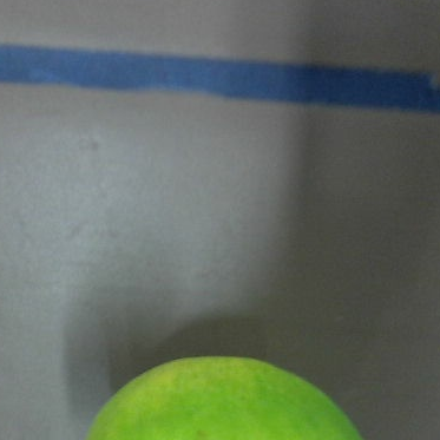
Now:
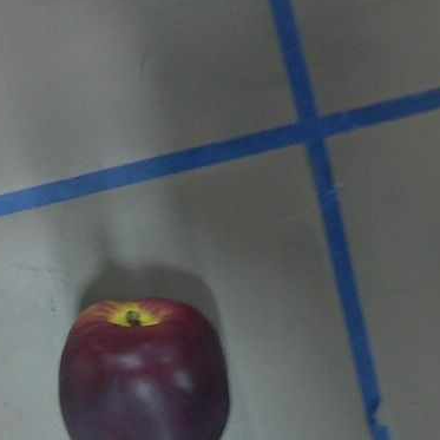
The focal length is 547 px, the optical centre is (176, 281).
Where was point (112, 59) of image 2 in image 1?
out of view
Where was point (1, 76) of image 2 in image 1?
out of view
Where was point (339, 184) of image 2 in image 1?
out of view
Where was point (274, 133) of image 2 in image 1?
out of view
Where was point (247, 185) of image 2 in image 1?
out of view
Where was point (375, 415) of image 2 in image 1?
out of view
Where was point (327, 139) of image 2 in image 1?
out of view
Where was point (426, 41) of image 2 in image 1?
out of view
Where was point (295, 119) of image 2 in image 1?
out of view
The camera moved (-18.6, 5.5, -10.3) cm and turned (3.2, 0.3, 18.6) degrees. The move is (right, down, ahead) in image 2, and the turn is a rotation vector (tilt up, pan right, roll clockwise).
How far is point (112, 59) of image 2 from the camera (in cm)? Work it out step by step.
In image 1: out of view, so can't triangulate
Estimated depth ≈ 25.2 cm
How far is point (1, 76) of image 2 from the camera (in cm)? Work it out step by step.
In image 1: out of view, so can't triangulate
Estimated depth ≈ 25.1 cm
